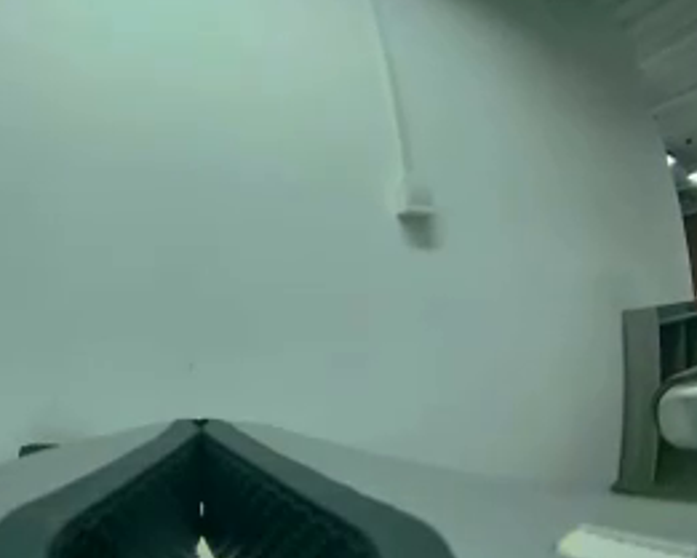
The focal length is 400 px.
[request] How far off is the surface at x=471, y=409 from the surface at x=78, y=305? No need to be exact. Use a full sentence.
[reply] The distance from the surface at x=78, y=305 to the surface at x=471, y=409 is 91 centimetres.
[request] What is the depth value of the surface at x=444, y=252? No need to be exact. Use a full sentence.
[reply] Measured from the camera, the surface at x=444, y=252 is 102 centimetres away.
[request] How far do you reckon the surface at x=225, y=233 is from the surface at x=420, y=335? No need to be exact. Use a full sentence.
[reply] The real-world distance between the surface at x=225, y=233 and the surface at x=420, y=335 is approximately 49 centimetres.
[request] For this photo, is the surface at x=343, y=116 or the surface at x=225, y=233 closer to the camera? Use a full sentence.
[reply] Between the surface at x=225, y=233 and the surface at x=343, y=116, the nearer to the camera turns out to be the surface at x=225, y=233.
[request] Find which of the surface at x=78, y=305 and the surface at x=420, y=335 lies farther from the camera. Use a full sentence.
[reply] Between the surface at x=78, y=305 and the surface at x=420, y=335, the one lying at greater depth is the surface at x=420, y=335.
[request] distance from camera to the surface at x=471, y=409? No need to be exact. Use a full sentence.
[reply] As far as I can tell, the surface at x=471, y=409 is 102 centimetres from the camera.
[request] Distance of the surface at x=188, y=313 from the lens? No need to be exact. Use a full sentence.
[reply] The camera depth at the surface at x=188, y=313 is 69 centimetres.
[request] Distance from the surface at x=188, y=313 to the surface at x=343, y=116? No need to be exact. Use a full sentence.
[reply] A string stretched from the surface at x=343, y=116 to the surface at x=188, y=313 would measure 58 centimetres.
